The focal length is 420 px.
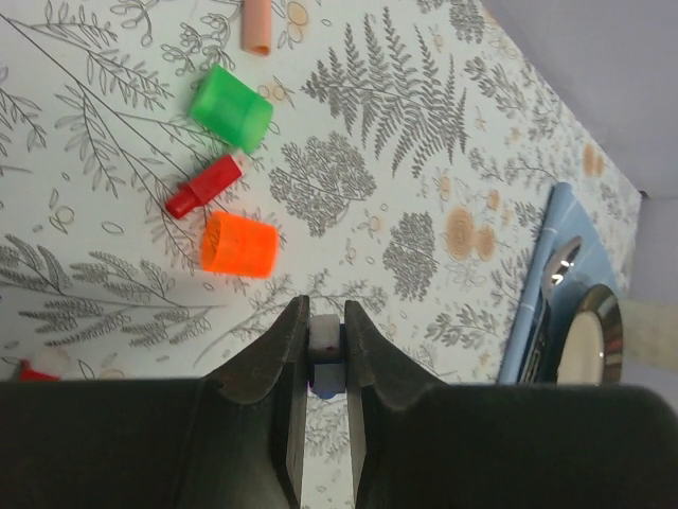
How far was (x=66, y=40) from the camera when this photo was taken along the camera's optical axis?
0.481 feet

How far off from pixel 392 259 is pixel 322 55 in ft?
0.420

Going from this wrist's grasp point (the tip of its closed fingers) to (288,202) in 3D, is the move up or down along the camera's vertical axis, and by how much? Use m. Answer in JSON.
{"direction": "up", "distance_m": 0.047}

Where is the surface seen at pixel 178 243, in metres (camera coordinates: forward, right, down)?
(0.178, -0.065, -0.006)

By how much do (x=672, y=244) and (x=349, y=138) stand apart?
0.692 meters

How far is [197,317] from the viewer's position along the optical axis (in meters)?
0.186

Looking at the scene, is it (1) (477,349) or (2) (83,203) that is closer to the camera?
(2) (83,203)

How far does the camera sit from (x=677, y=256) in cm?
65.8

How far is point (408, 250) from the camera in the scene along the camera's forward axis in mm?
281

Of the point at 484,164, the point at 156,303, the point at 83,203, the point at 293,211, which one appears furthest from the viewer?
the point at 484,164

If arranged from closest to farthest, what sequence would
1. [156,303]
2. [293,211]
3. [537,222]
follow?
[156,303]
[293,211]
[537,222]

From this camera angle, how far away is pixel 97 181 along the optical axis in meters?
0.156

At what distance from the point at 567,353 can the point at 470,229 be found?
240 mm

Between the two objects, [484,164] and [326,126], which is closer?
[326,126]

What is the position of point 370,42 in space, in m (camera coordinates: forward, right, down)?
(0.245, 0.023, -0.128)

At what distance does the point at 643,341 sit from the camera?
528mm

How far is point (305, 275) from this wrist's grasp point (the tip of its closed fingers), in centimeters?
7.7

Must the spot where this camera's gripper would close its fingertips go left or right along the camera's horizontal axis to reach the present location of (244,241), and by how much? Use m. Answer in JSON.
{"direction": "left", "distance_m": 0.037}

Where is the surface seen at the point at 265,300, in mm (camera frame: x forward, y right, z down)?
(209, -33, 21)

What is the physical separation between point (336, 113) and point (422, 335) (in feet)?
0.536

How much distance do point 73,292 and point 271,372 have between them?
0.366 ft

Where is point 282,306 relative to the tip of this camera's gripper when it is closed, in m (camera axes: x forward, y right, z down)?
(0.067, -0.024, 0.007)

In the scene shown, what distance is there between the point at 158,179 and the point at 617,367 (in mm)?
602

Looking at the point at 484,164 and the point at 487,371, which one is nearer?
the point at 484,164

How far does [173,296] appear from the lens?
0.178m

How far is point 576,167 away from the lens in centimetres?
47.4

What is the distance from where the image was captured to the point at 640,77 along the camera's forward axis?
391 millimetres
